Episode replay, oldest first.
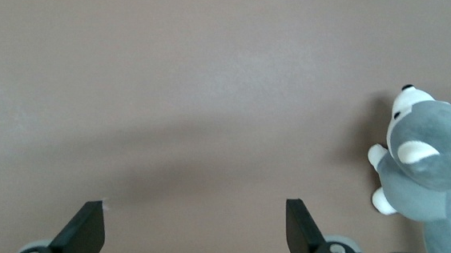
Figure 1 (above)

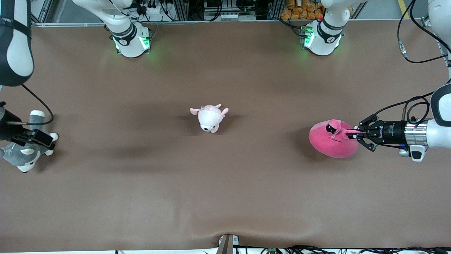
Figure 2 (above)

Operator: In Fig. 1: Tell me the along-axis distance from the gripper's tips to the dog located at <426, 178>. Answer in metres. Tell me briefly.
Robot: 0.204 m more.
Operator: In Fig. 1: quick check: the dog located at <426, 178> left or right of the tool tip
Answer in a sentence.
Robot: I'm going with right.
